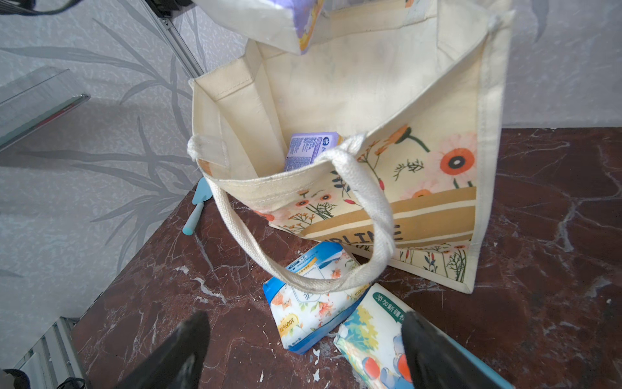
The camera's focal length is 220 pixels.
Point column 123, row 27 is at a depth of 58.9 centimetres.
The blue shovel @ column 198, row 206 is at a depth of 60.7 centimetres.
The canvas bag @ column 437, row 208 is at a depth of 21.4 centimetres.
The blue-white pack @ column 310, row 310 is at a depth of 27.6 centimetres.
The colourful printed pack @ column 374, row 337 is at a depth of 24.3 centimetres.
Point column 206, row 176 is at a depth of 17.8 centimetres.
